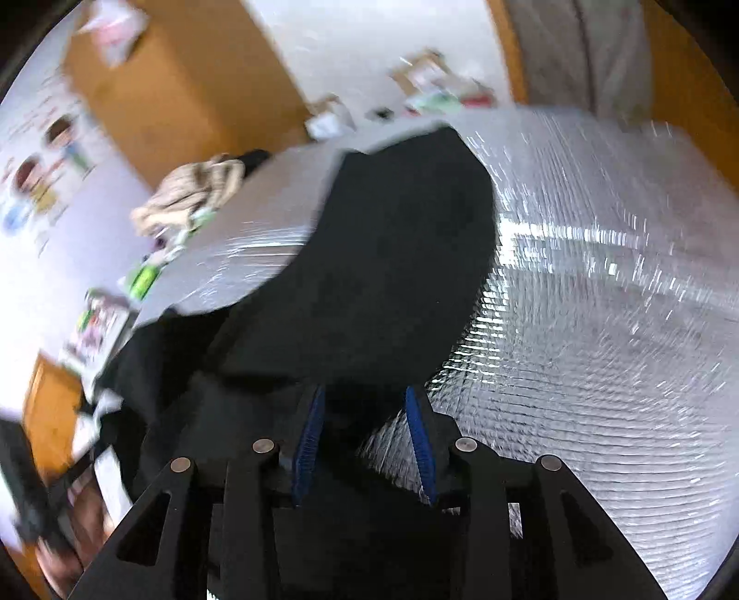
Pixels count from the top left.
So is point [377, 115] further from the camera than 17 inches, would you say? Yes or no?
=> Yes.
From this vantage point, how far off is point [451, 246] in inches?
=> 8.1 inches.
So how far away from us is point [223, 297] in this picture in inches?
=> 12.1 inches.
